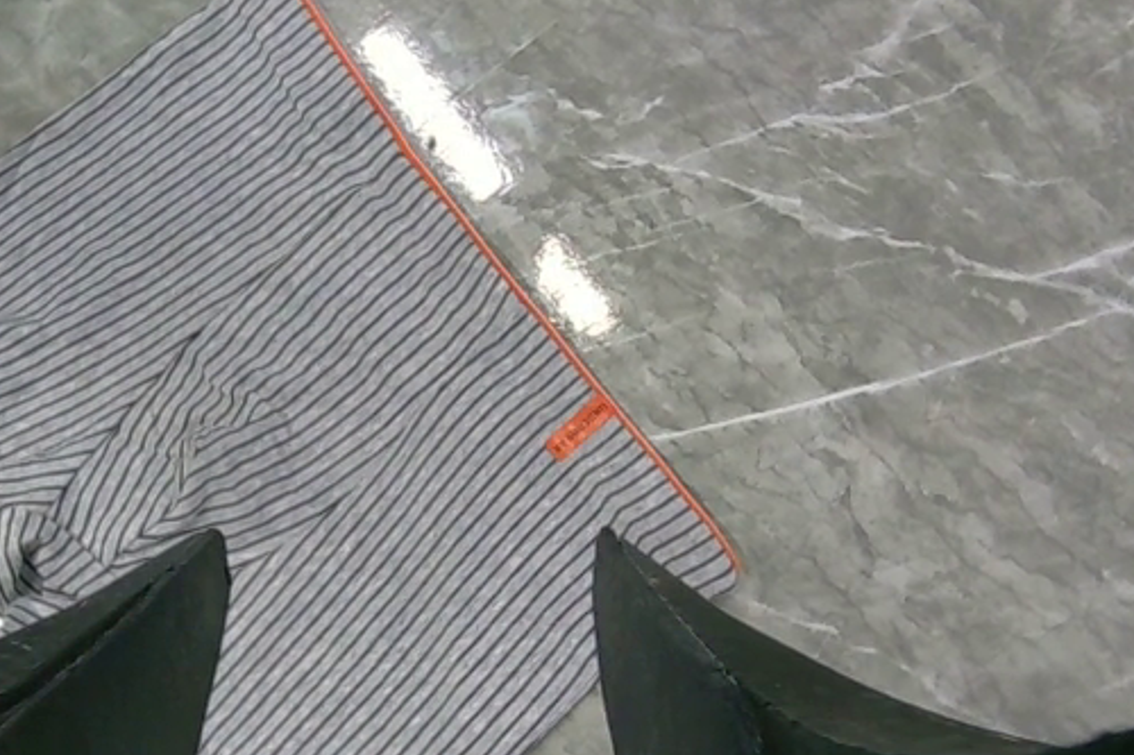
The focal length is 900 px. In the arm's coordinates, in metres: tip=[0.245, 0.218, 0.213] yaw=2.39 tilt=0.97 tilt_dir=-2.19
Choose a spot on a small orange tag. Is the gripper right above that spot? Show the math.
Small orange tag: pixel (597, 413)
Spot straight below the gripper: (525, 532)
Offset right in the picture ≈ 0.028 m
Offset up in the picture ≈ 0.046 m
Picture right, in the arm's axes = (cos(yaw), sin(yaw)) = (cos(2.39), sin(2.39)) = (-0.731, 0.683)
Picture up, in the arm's axes = (-sin(yaw), cos(yaw)) = (-0.683, -0.731)
Move = offset right × picture right + offset up × picture up = 0.028 × (-0.731, 0.683) + 0.046 × (-0.683, -0.731) = (-0.052, -0.015) m
Target = tip + move = (0.245, 0.218) + (-0.052, -0.015) = (0.193, 0.203) m
Length of the move = √((-0.052)² + (-0.015)²) = 0.054 m
Lined up (within 0.02 m)? 0.054 ≥ 0.02, so no
